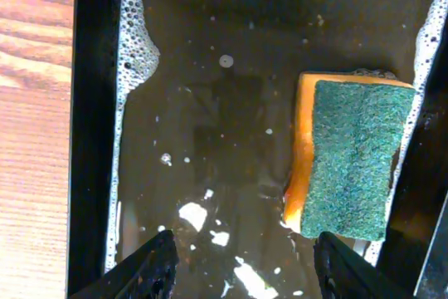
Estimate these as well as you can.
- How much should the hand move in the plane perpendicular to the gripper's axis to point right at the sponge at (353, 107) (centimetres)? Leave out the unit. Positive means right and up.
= [5.5, 3.2]
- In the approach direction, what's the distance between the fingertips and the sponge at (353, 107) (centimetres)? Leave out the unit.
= 6.2
